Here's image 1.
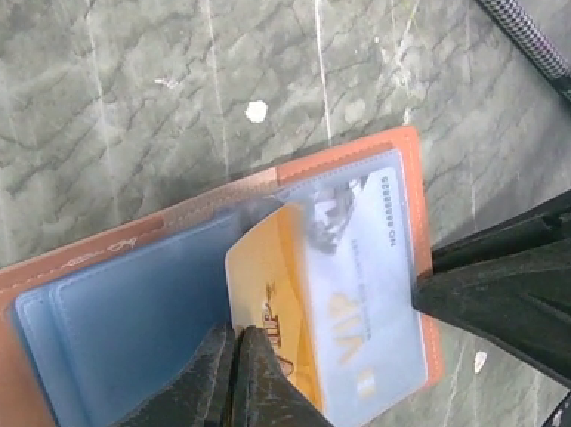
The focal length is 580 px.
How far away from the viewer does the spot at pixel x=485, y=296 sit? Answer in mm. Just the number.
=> 197
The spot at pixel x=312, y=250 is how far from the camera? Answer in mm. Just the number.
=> 184
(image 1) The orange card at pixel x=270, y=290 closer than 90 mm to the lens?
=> No.
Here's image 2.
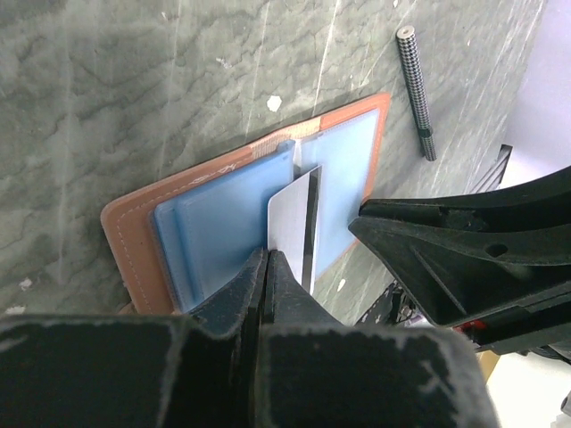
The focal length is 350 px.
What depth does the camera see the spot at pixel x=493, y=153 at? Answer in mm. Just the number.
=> 505
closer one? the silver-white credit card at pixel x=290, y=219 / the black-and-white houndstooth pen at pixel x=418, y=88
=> silver-white credit card
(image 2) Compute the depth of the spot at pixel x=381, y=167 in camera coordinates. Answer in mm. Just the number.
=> 239
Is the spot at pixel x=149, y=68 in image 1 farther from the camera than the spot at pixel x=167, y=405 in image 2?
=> Yes.
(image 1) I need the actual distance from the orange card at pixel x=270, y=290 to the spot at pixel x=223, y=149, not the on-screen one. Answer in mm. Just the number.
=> 43
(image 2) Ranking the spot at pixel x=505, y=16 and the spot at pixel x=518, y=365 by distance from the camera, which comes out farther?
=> spot at pixel x=518, y=365
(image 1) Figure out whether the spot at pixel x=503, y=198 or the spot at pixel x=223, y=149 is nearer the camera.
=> spot at pixel x=223, y=149
